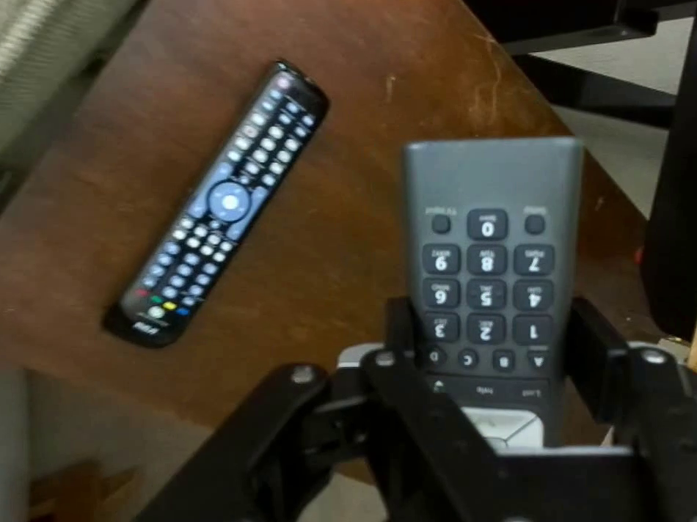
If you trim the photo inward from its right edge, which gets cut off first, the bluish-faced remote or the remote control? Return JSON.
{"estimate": "the remote control"}
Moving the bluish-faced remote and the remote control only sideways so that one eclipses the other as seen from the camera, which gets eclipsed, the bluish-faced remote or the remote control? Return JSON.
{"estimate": "the bluish-faced remote"}
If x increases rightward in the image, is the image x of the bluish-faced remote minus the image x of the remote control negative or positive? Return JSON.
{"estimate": "negative"}
